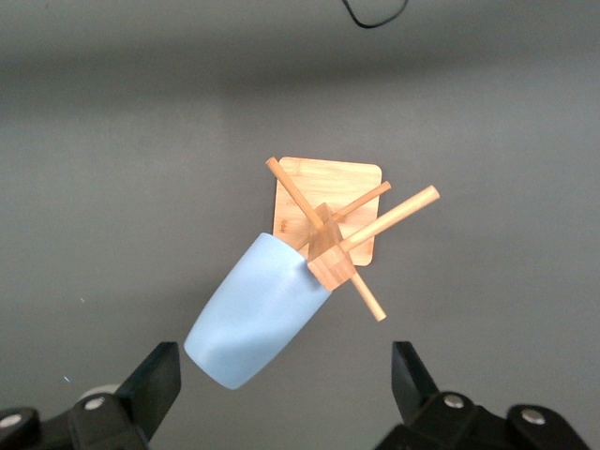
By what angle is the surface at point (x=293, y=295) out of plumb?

73 deg.

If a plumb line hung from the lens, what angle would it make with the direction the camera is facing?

8 deg.

